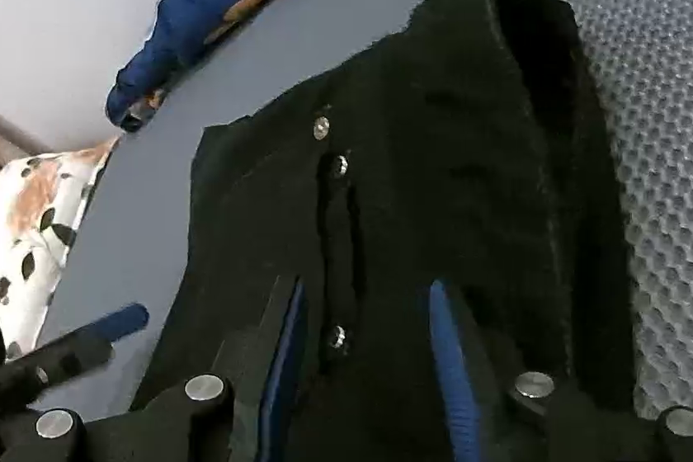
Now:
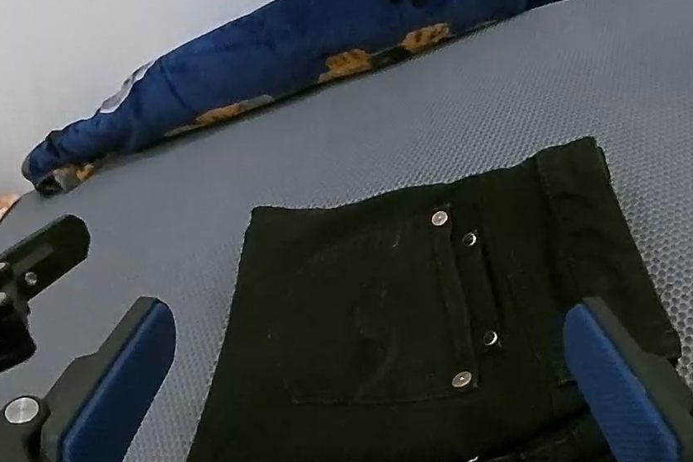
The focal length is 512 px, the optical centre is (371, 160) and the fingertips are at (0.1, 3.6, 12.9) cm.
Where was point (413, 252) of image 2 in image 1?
[300, 178]
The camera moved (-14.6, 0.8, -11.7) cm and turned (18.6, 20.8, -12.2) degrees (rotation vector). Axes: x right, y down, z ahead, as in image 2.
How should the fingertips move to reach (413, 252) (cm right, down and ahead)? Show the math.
Same point in image 1: (300, 178)
Lens distortion: small
With the camera's turn undone = (300, 178) rotated by (-18.6, -20.8, 12.2) degrees = (55, 326)
Disparity in x = 55 - 413 = -358 px
Pixels from centre = 55 - 371 = -316 px
Depth = (focal length * move right - pixels from centre * move ahead) / disparity = (512 * (-14.6) - (-316) * (-11.7)) / (-358) = (-7475.2 - 3697.2) / (-358) = -11172.4 / (-358) = 31.2 cm
Right of the camera = (x - centre x) * depth / focal length = (413 - 371) * 31.2 / 512 = 2.6 cm
Down from the camera = (y - centre y) * depth / focal length = (252 - 160) * 31.2 / 512 = 5.6 cm
From the fingertips = (right, down, depth) - fingertips = (2.6, 5.6, 31.2) - (0.1, 3.6, 12.9) = (2.5, 2.0, 18.3) cm
Between the fingers? no
